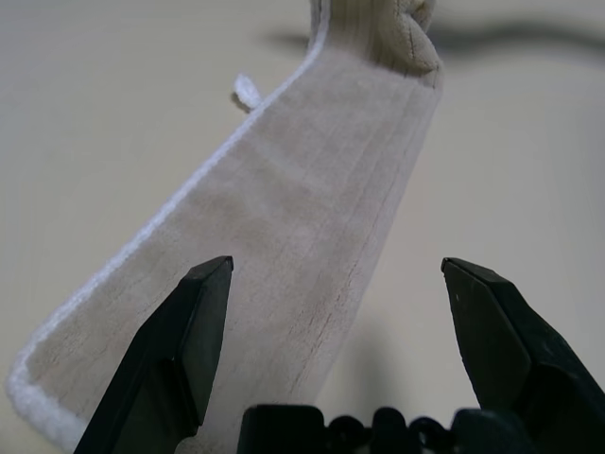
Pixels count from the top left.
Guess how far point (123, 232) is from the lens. 20.3 centimeters
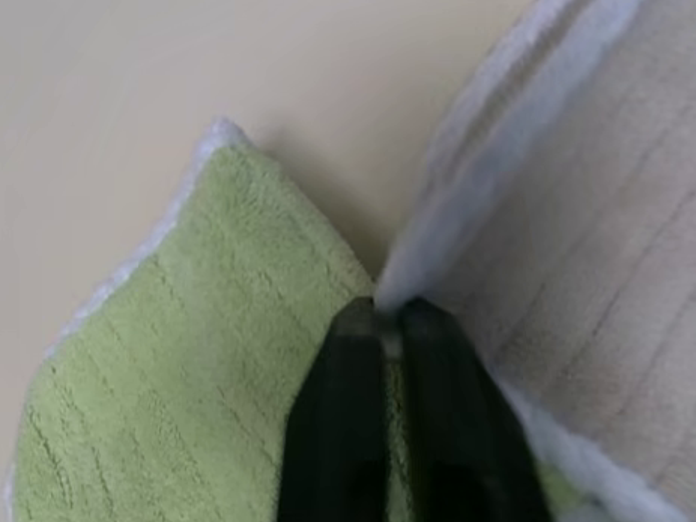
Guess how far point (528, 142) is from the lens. 12.8 centimeters
